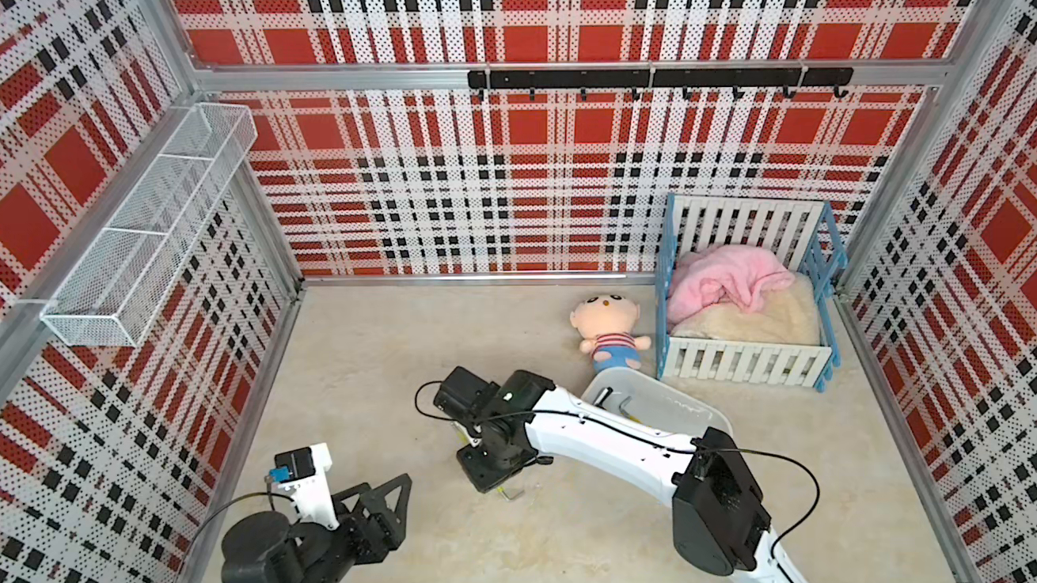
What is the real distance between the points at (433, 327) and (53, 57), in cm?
66.8
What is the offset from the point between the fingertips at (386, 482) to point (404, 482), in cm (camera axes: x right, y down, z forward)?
2.8, -0.6, -2.8
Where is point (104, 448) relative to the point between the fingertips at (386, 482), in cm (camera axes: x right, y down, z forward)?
-37.6, -3.2, 4.3
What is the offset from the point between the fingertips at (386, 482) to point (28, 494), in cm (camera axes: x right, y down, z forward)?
-37.4, -0.4, -7.0
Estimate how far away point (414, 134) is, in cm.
102.0
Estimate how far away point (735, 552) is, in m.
0.561
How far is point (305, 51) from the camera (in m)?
0.891
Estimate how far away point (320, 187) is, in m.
1.111
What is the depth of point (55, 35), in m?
0.677
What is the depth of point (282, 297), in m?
1.257
